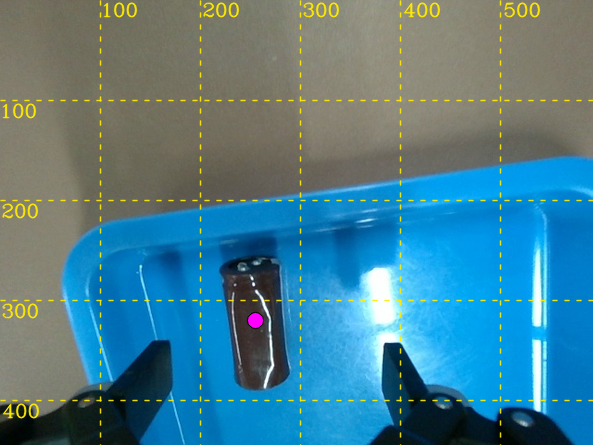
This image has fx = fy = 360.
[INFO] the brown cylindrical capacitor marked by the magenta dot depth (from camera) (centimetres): 16.8
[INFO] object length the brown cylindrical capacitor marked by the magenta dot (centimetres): 6.5
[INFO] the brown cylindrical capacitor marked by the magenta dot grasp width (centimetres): 2.6
